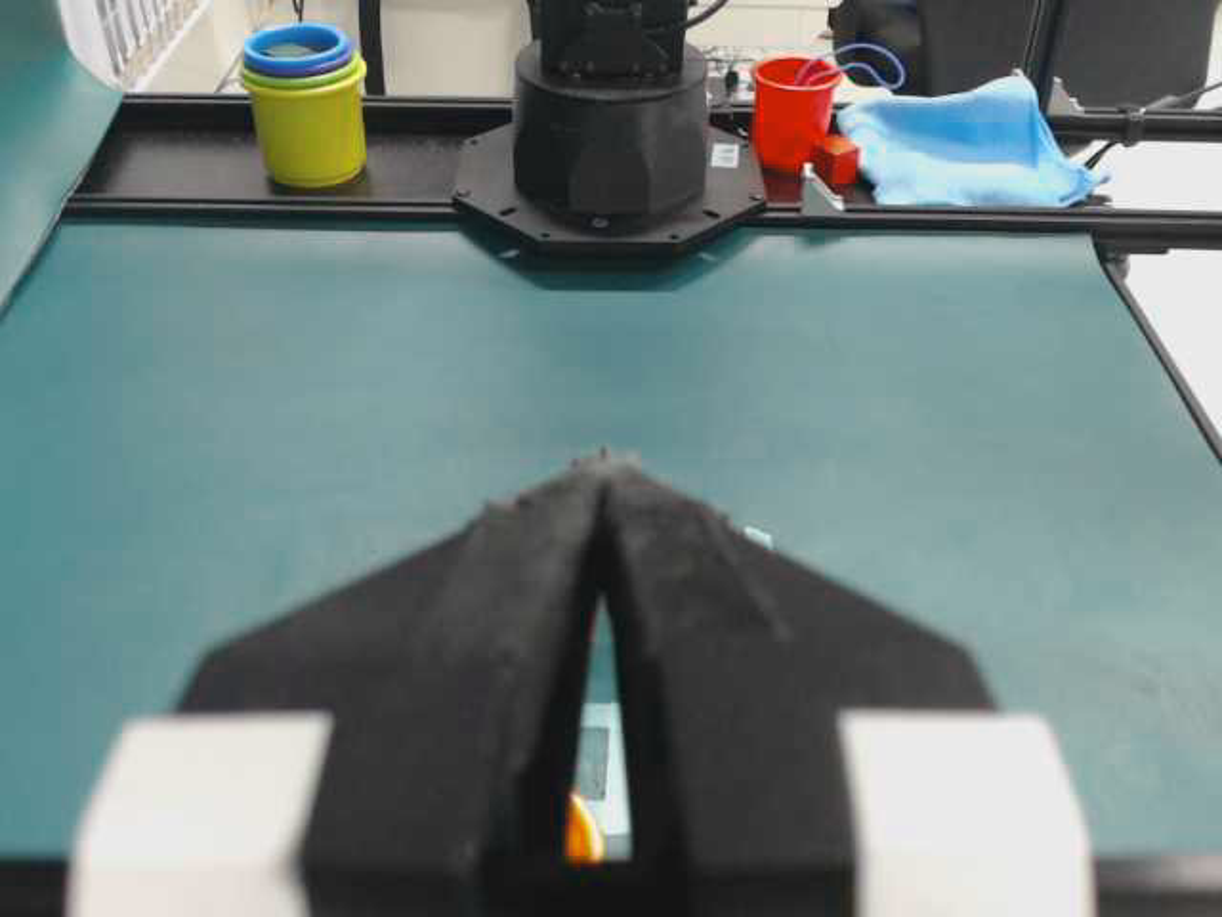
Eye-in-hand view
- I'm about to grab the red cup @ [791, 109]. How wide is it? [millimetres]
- roughly 50 mm
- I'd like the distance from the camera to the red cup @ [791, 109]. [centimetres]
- roughly 78.7 cm
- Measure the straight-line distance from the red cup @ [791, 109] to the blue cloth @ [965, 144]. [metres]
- roughly 0.138 m
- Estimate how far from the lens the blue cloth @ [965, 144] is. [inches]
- roughly 32.9 in
